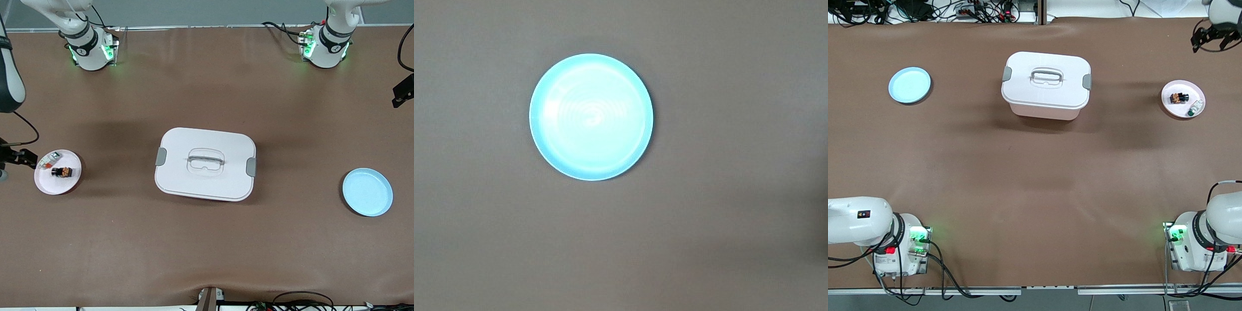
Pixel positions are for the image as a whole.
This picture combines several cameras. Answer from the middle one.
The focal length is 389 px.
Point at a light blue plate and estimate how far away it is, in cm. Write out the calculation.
Pixel: (592, 116)
Edge pixels: (591, 54), (591, 180)
Apparent span = 180 − 54 = 126 px
Real span ≈ 18.5 cm
Depth = focal length × real span ÷ apparent span = 389 × 18.5 ÷ 126 = 57.1 cm
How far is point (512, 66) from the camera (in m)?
0.582
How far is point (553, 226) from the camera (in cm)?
62.1
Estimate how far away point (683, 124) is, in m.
0.590
